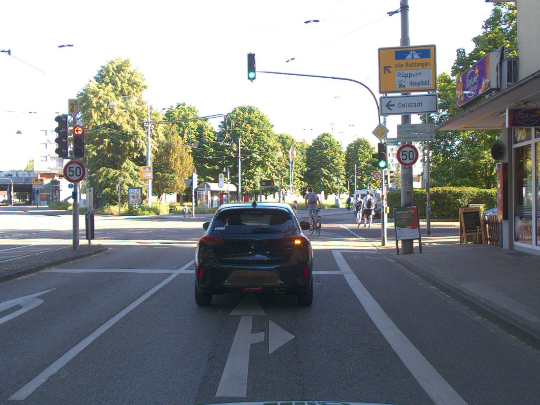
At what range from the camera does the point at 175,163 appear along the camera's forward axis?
59.8 m

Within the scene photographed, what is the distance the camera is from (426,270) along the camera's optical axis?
1083 centimetres

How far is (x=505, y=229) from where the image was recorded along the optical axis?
1436cm

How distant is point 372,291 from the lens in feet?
29.3

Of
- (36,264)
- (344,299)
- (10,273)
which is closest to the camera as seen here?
(344,299)

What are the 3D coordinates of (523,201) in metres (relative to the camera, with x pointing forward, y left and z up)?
(13.80, -6.46, 0.02)

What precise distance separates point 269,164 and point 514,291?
66807mm

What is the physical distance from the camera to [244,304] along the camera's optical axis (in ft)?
25.0

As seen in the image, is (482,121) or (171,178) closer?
(482,121)

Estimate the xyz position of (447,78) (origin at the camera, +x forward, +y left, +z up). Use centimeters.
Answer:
(2491, -817, 542)

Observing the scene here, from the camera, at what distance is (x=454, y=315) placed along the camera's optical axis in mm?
7055

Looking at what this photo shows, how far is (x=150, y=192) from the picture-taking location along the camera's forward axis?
52.9 m

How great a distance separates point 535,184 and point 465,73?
143 inches

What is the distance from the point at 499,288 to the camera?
27.5ft

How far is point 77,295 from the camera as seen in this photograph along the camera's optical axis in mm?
8806

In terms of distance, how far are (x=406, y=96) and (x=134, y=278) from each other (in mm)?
8639

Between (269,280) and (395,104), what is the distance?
9.07 meters

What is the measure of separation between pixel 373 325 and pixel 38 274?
24.0 feet

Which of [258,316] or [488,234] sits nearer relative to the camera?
[258,316]

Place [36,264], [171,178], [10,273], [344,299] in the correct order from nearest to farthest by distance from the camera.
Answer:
[344,299]
[10,273]
[36,264]
[171,178]

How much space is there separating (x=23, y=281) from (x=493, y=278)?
27.3ft

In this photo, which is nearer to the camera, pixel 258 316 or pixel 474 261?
pixel 258 316

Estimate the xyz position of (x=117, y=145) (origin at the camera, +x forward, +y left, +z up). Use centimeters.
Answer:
(5589, 1556, 551)
